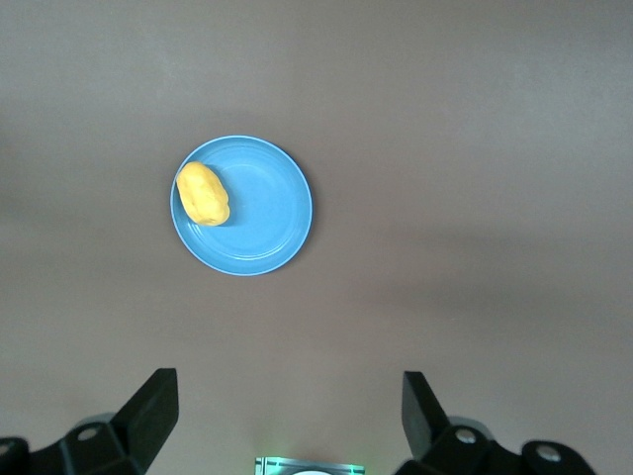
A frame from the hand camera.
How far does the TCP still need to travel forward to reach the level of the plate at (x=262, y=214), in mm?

The axial distance from the jaws to the plate at (x=262, y=214) is 398 mm.

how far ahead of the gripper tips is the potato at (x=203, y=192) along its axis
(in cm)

Moving straight along its axis, the tool tip reaches the level of the potato at (x=203, y=192) after 34.8 cm.

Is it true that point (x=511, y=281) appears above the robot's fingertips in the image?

Yes.

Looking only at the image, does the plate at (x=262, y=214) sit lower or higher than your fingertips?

In the image, the plate at (x=262, y=214) appears higher than the fingertips.

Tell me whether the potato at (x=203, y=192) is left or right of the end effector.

To line up with the potato at (x=203, y=192), the gripper must shift left.

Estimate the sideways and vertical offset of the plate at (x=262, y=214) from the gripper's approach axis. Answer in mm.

Aligning the claw with the plate at (x=262, y=214) in gripper coordinates takes 67 mm left and 50 mm up.

